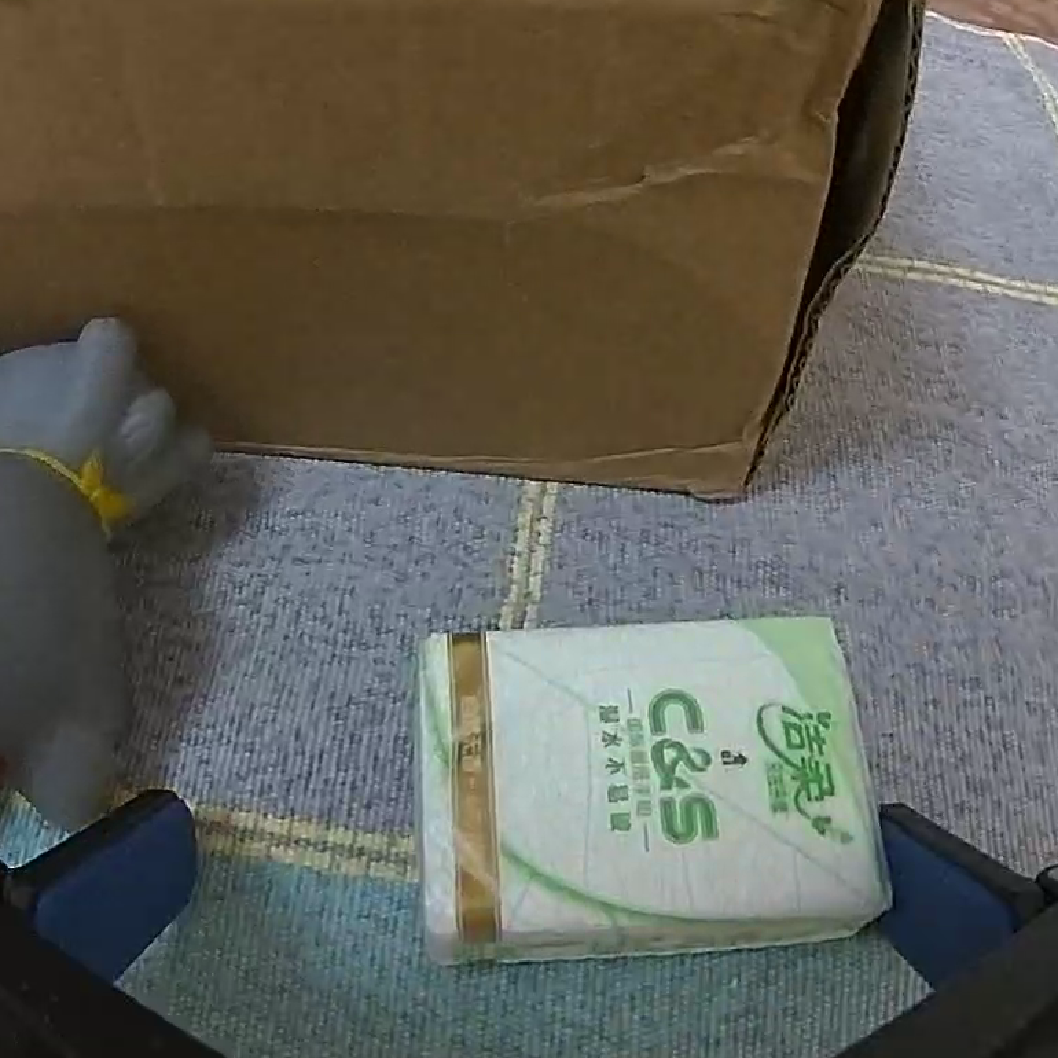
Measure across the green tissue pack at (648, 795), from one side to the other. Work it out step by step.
Physical span ≈ 4.3 cm
Opposite edges: (638, 624), (658, 952)
Span in pixels = √((658 − 638)² + (952 − 624)²) = 329 px
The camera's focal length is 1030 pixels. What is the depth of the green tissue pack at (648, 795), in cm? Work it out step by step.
Depth = focal length × physical span / span in pixels = 1030 × 4.3 / 329 = 13.5 cm
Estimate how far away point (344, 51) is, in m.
0.111
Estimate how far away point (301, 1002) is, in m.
0.135
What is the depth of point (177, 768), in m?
0.155
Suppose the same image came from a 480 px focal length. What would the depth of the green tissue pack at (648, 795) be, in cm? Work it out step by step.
Depth = focal length × physical span / span in pixels = 480 × 4.3 / 329 = 6.3 cm
